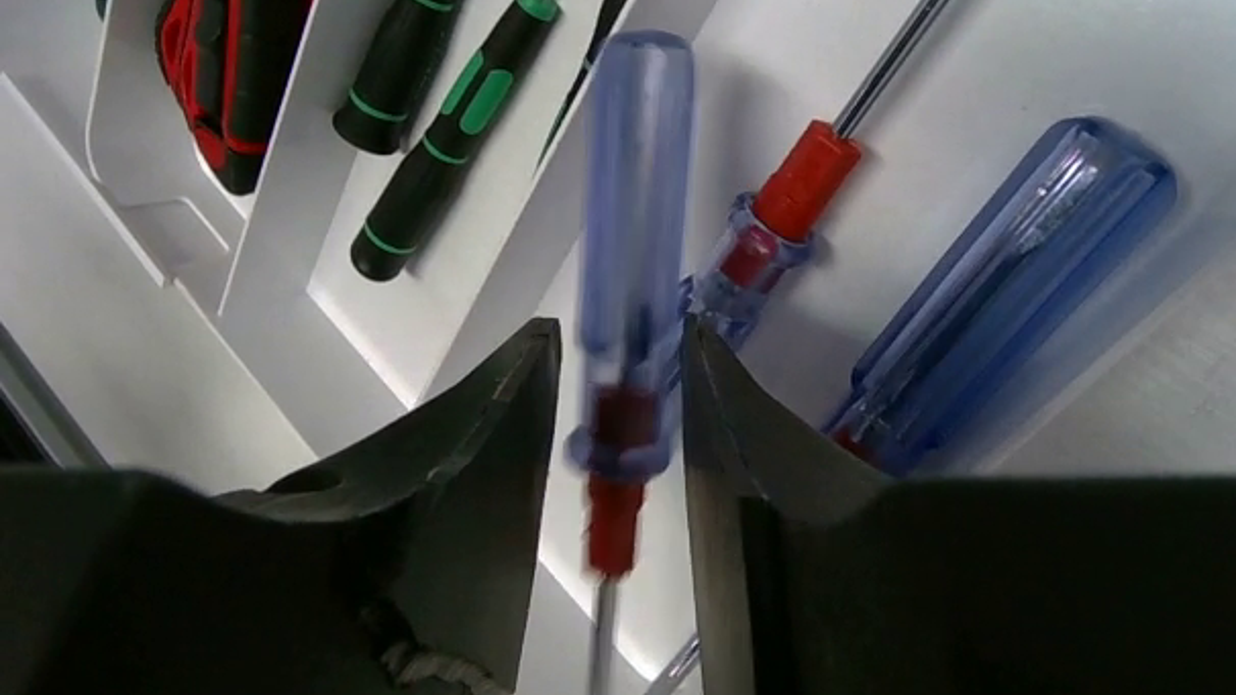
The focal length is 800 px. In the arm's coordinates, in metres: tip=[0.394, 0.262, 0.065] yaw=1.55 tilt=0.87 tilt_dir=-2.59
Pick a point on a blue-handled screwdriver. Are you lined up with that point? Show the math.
Blue-handled screwdriver: pixel (635, 198)
Going straight down, the gripper lands at: (619, 337)
Error right in the picture ≈ 0.005 m
Error up in the picture ≈ 0.026 m
Picture right, in the arm's axes = (cos(yaw), sin(yaw)) = (cos(1.55), sin(1.55)) = (0.021, 1.000)
Picture up, in the arm's axes = (-sin(yaw), cos(yaw)) = (-1.000, 0.021)
Move = error right × picture right + error up × picture up = 0.005 × (0.021, 1.000) + 0.026 × (-1.000, 0.021) = (-0.026, 0.006) m
Target = tip + move = (0.394, 0.262) + (-0.026, 0.006) = (0.368, 0.268) m
Distance to move = √((-0.026)² + 0.006²) = 0.027 m
Lined up (within 0.02 m)? 0.027 ≥ 0.02, so no
